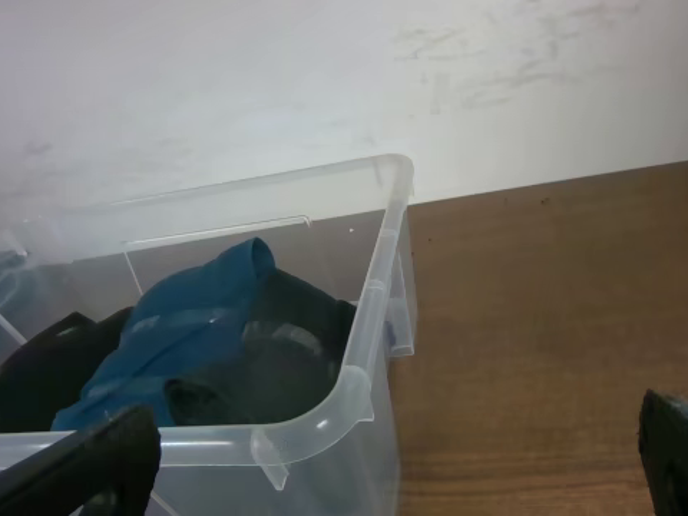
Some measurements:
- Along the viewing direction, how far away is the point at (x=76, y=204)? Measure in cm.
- It's about 70.5 centimeters away.
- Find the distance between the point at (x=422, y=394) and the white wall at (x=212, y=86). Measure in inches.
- It's about 18.3 inches.
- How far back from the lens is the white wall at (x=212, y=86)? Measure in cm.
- The white wall at (x=212, y=86) sits about 59.5 centimeters away.
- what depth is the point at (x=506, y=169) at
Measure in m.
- That's 0.592 meters.
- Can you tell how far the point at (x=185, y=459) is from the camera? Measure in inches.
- Roughly 6.3 inches from the viewpoint.
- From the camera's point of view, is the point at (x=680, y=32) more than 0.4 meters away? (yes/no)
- Yes.
